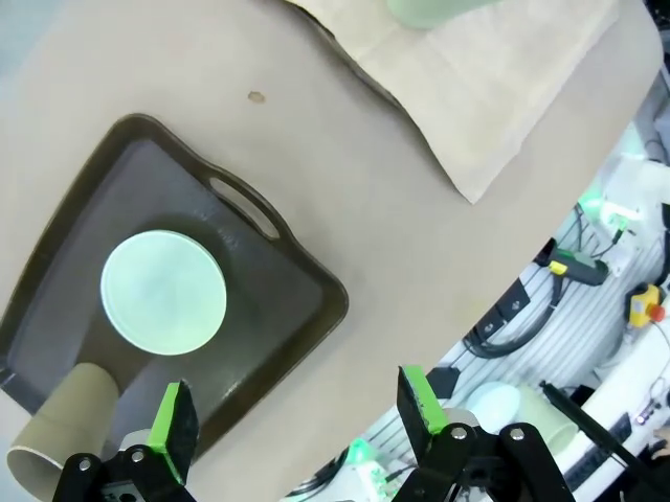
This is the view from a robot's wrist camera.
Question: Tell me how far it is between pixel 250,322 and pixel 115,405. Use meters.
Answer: 0.189m

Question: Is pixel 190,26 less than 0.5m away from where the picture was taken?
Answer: Yes

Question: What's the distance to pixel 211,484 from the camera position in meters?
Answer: 0.451m

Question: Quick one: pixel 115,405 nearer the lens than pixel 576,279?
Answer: Yes

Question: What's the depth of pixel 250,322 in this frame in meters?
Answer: 0.385m

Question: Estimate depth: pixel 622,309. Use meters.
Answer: 0.686m

